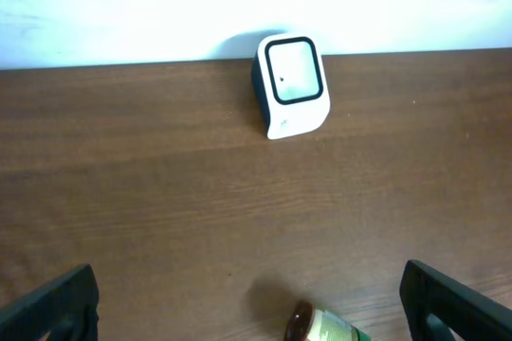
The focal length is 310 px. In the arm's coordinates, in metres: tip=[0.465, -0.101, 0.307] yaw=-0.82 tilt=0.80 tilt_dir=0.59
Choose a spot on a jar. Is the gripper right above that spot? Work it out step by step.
Jar: pixel (320, 325)
Spot straight below the gripper: (208, 276)
Offset right in the image ≈ 0.125 m
Offset up in the image ≈ -0.051 m
Image right, in the arm's axes = (cos(yaw), sin(yaw)) = (cos(-0.82), sin(-0.82)) = (0.682, -0.731)
Image up, in the arm's axes = (-sin(yaw), cos(yaw)) = (0.731, 0.682)
Move = offset right × image right + offset up × image up = 0.125 × (0.682, -0.731) + (-0.051) × (0.731, 0.682) = (0.048, -0.126) m
Goal = tip + move = (0.465, -0.101) + (0.048, -0.126) = (0.513, -0.227) m
Distance to move = √(0.048² + (-0.126)²) = 0.135 m
Lined up (within 0.02 m)? 0.135 ≥ 0.02, so no
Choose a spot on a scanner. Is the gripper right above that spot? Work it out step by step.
Scanner: pixel (292, 85)
Spot straight below the gripper: (208, 276)
Offset right in the image ≈ 0.094 m
Offset up in the image ≈ 0.242 m
Image right, in the arm's axes = (cos(yaw), sin(yaw)) = (cos(-0.82), sin(-0.82)) = (0.682, -0.731)
Image up, in the arm's axes = (-sin(yaw), cos(yaw)) = (0.731, 0.682)
Move = offset right × image right + offset up × image up = 0.094 × (0.682, -0.731) + 0.242 × (0.731, 0.682) = (0.241, 0.096) m
Goal = tip + move = (0.465, -0.101) + (0.241, 0.096) = (0.706, -0.005) m
Distance to move = √(0.241² + 0.096²) = 0.259 m
Lined up (within 0.02 m)? 0.259 ≥ 0.02, so no
